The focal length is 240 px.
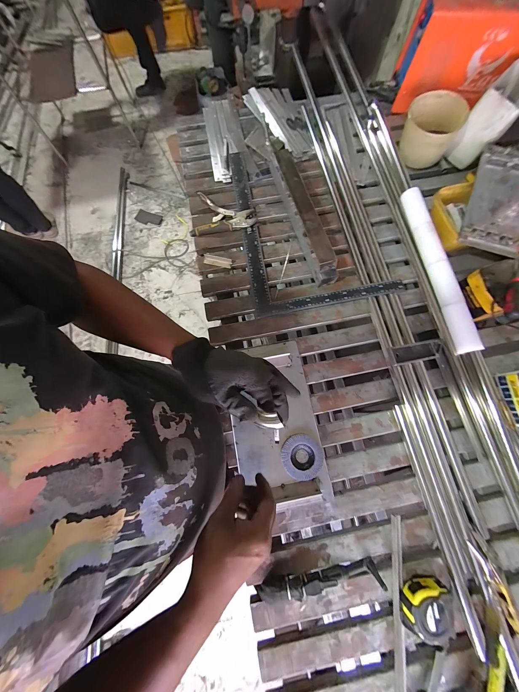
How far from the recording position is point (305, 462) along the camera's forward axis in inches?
21.47

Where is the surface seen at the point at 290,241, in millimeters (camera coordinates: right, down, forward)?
(96, -318, 720)

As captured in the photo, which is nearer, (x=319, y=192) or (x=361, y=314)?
(x=361, y=314)

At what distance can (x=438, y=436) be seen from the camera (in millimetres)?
580

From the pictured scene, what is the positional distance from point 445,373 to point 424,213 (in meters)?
0.430

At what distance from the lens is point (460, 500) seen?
0.516 meters

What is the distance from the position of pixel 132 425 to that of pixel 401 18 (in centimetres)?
186.1

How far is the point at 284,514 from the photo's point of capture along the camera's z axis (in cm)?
52.4

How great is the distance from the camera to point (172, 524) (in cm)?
28.4

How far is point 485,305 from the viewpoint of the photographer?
22.60 inches

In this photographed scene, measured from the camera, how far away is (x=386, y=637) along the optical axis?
18.29 inches

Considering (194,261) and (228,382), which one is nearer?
(228,382)

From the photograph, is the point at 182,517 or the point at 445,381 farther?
the point at 445,381

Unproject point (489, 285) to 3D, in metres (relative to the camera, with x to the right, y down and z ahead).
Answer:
(0.625, -0.165, 0.640)

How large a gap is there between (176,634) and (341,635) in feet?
1.403

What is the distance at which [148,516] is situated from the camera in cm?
26.1

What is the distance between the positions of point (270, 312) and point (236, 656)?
1578 mm

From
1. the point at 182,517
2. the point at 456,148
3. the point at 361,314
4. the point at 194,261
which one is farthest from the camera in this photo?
the point at 194,261

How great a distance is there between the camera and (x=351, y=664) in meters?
0.460

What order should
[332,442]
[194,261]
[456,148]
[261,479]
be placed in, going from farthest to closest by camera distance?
1. [194,261]
2. [456,148]
3. [332,442]
4. [261,479]

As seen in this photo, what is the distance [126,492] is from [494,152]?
1.096 m

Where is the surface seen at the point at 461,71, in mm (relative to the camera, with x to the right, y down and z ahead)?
(602, -819, 702)

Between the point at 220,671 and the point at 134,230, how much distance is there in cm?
253.5
